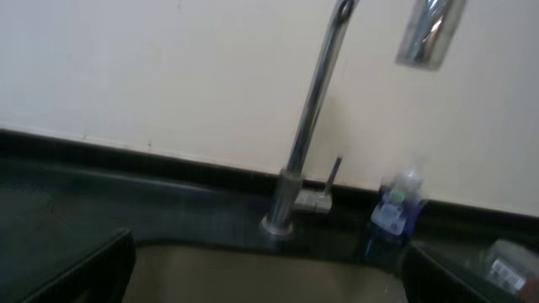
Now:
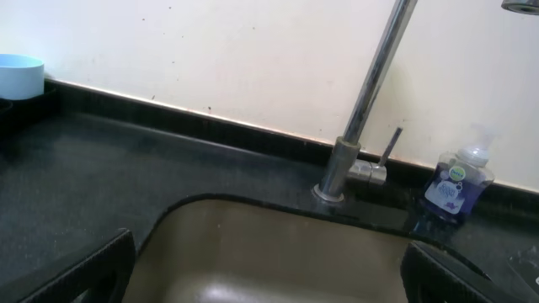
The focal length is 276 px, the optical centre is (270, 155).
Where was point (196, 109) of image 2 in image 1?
[135, 147]
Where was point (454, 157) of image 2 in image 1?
[393, 181]
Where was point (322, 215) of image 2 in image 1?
[270, 251]
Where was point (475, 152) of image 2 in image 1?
[410, 176]
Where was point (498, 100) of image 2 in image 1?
[425, 124]
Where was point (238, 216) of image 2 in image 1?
[180, 263]
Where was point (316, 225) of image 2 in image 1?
[263, 264]
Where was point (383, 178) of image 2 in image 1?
[329, 207]
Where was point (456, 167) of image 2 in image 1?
[396, 191]
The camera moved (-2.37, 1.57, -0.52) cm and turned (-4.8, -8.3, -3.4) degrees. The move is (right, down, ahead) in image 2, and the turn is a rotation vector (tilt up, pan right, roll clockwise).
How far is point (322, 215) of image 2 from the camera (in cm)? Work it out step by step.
Same point in image 1: (270, 251)
Lens distortion: small
Without the rotation = (270, 251) rotated by (4.8, 8.3, 3.4) degrees = (305, 227)
Shift in x = 305 - 322 = -17 px
Pixels from centre = 305 - 270 = 35 px
Depth = (focal length × move right - pixels from centre × move ahead) / shift = (276 × (-2.37) - 35 × (-0.52)) / (-17) = (-654.12 - (-18.2)) / (-17) = -635.92 / (-17) = 37.4 cm
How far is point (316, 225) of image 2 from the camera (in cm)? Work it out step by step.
Same point in image 1: (263, 264)
Lens distortion: small
Without the rotation = (263, 264) rotated by (4.8, 8.3, 3.4) degrees = (297, 239)
Shift in x = 297 - 316 = -19 px
Pixels from centre = 297 - 270 = 27 px
Depth = (focal length × move right - pixels from centre × move ahead) / shift = (276 × (-2.37) - 27 × (-0.52)) / (-19) = (-654.12 - (-14.04)) / (-19) = -640.08 / (-19) = 33.7 cm
